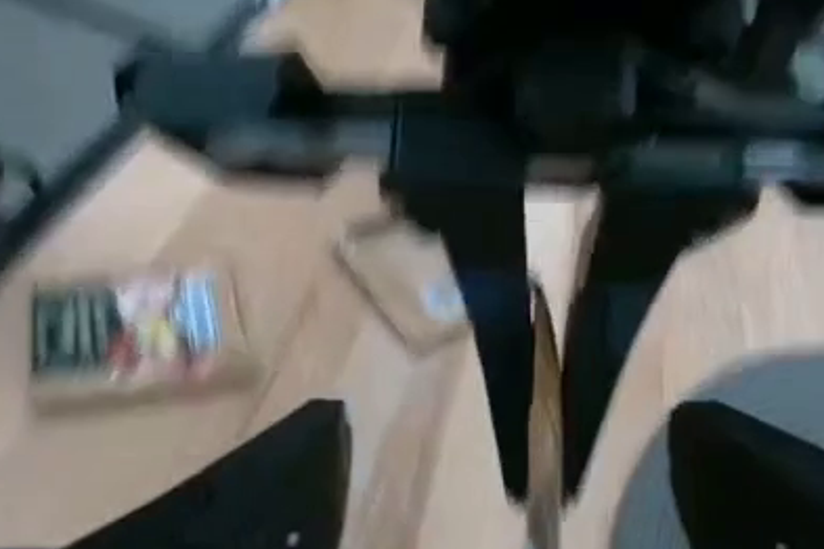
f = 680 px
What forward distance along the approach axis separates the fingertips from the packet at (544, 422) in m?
0.030 meters
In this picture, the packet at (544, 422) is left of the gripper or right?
Right
